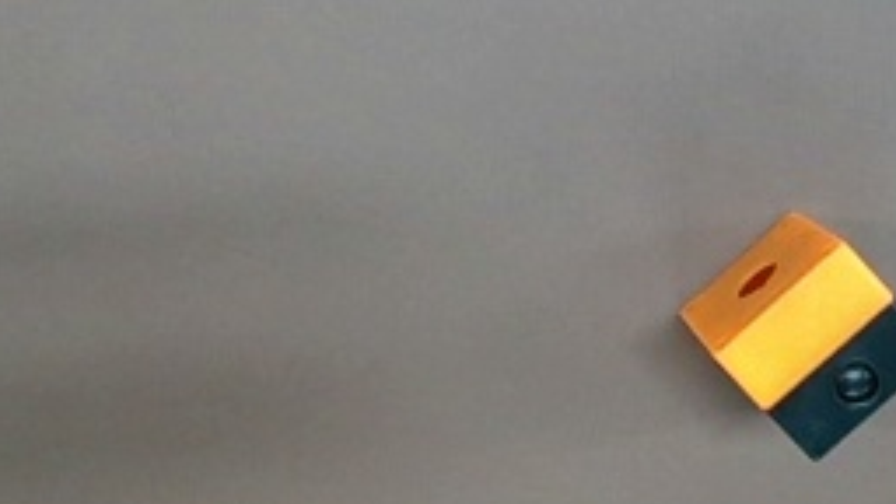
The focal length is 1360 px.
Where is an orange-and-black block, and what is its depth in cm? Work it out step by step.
Pixel: (799, 320)
Edges: (743, 257), (877, 409)
Size in pixels = sqrt((877 - 743)^2 + (409 - 257)^2) = 203 px
Physical size: about 8.7 cm
Distance from the camera = focal length * physical size / size in pixels = 1360 * 8.7 / 203 = 58.3 cm
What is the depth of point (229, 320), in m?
0.638
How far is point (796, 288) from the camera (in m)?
0.558
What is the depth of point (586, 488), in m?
0.650
